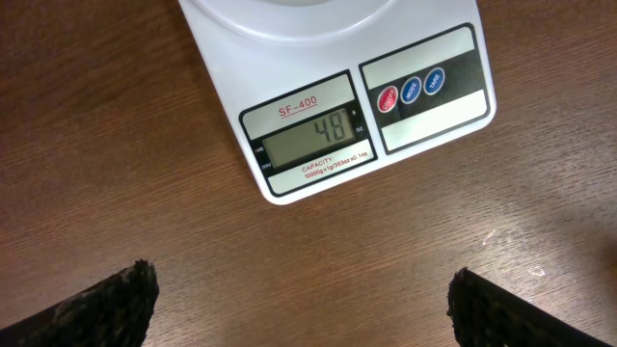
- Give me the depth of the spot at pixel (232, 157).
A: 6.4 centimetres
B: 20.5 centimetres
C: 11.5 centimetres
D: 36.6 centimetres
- B
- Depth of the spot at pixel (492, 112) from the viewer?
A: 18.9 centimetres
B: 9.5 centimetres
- A
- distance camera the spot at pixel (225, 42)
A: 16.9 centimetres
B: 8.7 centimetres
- A
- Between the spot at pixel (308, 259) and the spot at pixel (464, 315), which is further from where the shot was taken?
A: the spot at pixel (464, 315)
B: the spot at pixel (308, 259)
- B
